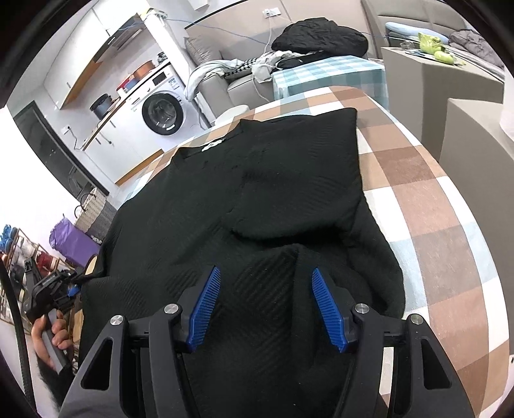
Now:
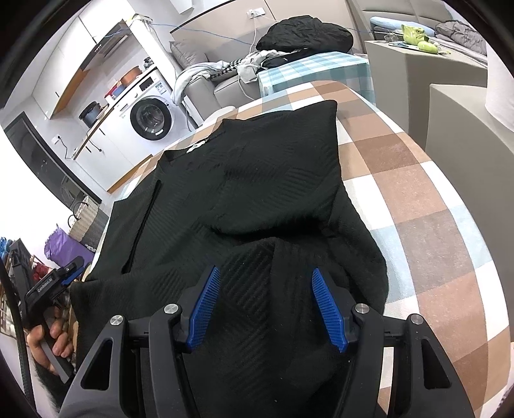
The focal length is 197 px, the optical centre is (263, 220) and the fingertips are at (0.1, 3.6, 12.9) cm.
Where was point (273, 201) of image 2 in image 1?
[296, 208]
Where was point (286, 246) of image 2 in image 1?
[308, 254]
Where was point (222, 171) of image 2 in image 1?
[241, 173]
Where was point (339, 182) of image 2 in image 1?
[361, 193]
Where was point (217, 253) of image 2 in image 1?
[238, 257]
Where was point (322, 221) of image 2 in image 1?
[345, 231]
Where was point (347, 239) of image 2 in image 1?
[367, 250]
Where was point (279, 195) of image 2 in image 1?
[302, 202]
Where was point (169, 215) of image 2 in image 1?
[184, 214]
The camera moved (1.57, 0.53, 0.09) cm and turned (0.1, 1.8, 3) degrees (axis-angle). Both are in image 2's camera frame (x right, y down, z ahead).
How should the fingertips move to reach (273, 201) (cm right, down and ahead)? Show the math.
Match in image 1: (296, 208)
Lens distortion: small
Corrected for the turn = (296, 208) rotated by (-0.1, -1.8, -3) degrees = (289, 207)
Disparity in x = 289 − 273 = 16 px
Pixels from centre = 289 − 263 = 26 px
Depth = (focal length × move right − pixels from centre × move ahead) / disparity = (197 × 1.57 − 26 × 0.09) / 16 = (309.29 − 2.34) / 16 = 306.95 / 16 = 19.2 cm
Right of the camera = (x − centre x) × depth / focal length = (273 − 263) × 19.2 / 197 = 1.0 cm
Down from the camera = (y − centre y) × depth / focal length = (201 − 220) × 19.2 / 197 = -1.9 cm
From the fingertips = (right, down, depth) − fingertips = (1.0, -1.9, 19.2) − (0.1, 3.6, 12.9) = (0.9, -5.5, 6.3) cm
Is that point where the fingertips would close? no
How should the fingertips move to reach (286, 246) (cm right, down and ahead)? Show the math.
Match in image 1: (308, 254)
Lens distortion: too large to triangulate
Depth ≈ 14.5 cm
Right of the camera = (x − centre x) × depth / focal length = (286 − 263) × 14.5 / 197 = 1.7 cm
Down from the camera = (y − centre y) × depth / focal length = (246 − 220) × 14.5 / 197 = 1.9 cm
From the fingertips = (right, down, depth) − fingertips = (1.7, 1.9, 14.5) − (0.1, 3.6, 12.9) = (1.6, -1.7, 1.6) cm
Is that point where the fingertips would close? no
